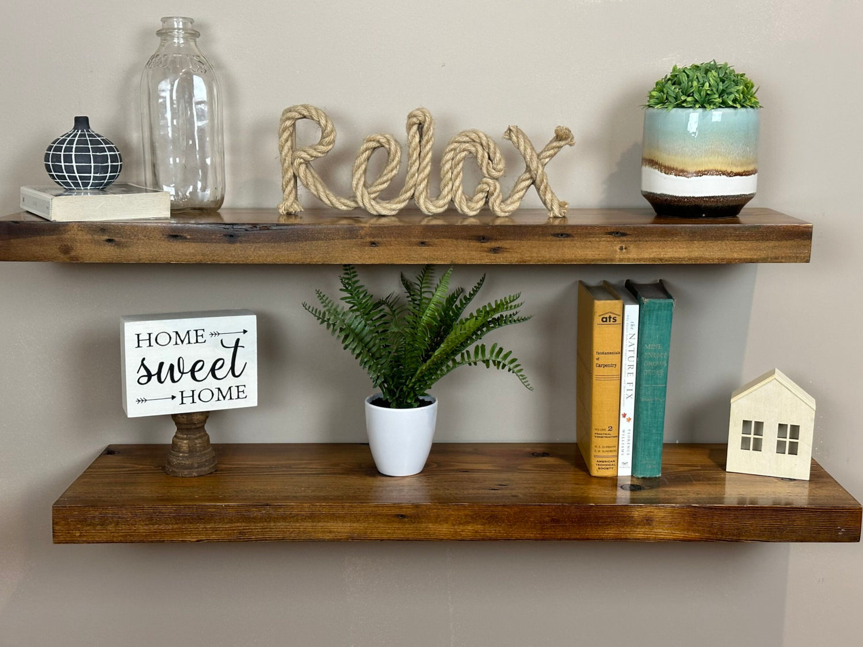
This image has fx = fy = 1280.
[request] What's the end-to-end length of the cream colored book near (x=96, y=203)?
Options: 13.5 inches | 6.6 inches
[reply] 6.6 inches
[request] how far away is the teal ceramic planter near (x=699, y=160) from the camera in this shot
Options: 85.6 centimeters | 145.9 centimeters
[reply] 145.9 centimeters
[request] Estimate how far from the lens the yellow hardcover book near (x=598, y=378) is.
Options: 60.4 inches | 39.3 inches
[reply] 60.4 inches
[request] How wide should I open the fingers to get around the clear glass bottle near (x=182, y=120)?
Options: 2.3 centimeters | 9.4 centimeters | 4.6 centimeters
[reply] 9.4 centimeters
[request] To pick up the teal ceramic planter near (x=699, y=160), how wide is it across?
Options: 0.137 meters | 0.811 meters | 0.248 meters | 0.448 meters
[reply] 0.137 meters
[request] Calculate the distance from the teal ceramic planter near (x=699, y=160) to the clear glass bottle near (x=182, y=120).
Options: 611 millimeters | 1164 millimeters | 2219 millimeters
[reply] 611 millimeters
